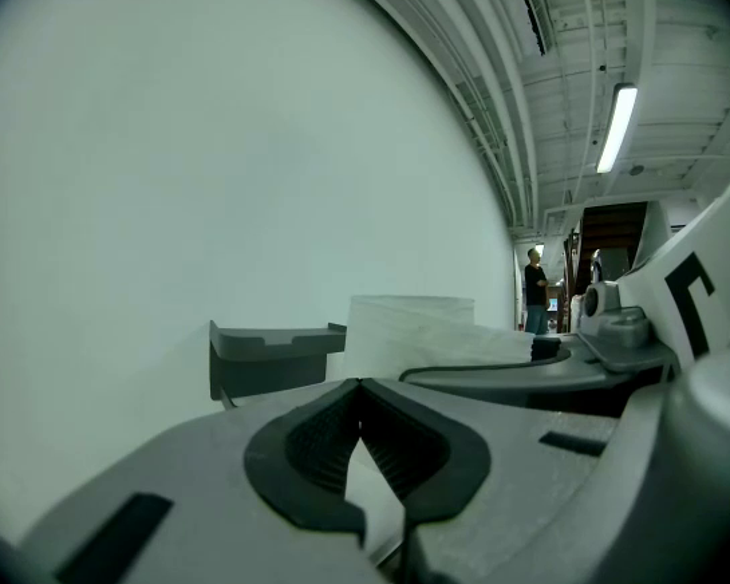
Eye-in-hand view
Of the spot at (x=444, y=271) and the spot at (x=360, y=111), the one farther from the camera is the spot at (x=444, y=271).
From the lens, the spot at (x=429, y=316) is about 0.102 m away.
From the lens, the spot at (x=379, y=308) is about 0.110 m away.
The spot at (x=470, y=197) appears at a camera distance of 1.069 m.
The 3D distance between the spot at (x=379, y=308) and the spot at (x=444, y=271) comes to 0.629 m.
